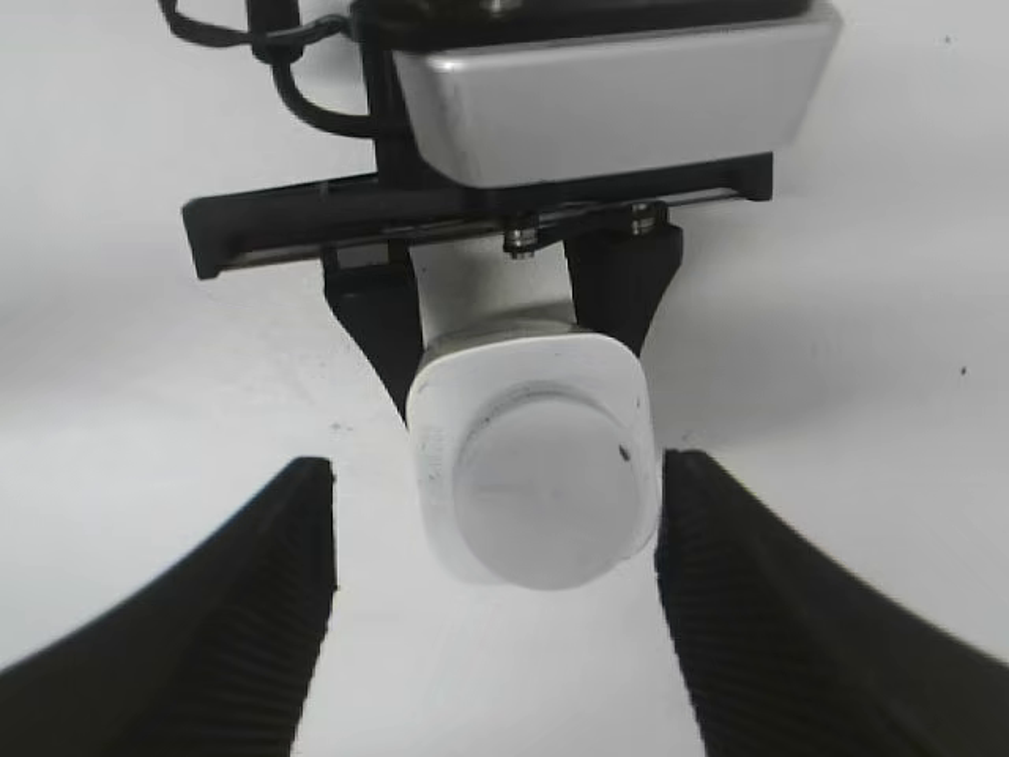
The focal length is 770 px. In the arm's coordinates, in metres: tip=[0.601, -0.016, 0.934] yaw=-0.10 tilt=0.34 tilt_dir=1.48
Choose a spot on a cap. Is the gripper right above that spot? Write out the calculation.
Cap: pixel (541, 486)
Going straight down, the gripper lands at: (499, 472)
Error right in the image: about 0.007 m
Error up in the image: about -0.003 m
Image right, in the arm's axes = (cos(yaw), sin(yaw)) = (cos(-0.10), sin(-0.10)) = (0.995, -0.100)
Image up, in the arm's axes = (-sin(yaw), cos(yaw)) = (0.100, 0.995)
Move = error right * image right + error up * image up = 0.007 * (0.995, -0.100) + (-0.003) * (0.100, 0.995) = (0.007, -0.004) m
Goal = tip + move = (0.601, -0.016) + (0.007, -0.004) = (0.608, -0.020) m
Distance to move = sqrt(0.007^2 + (-0.004)^2) = 0.008 m
Lined up (within 0.02 m)? 0.008 < 0.02, so yes
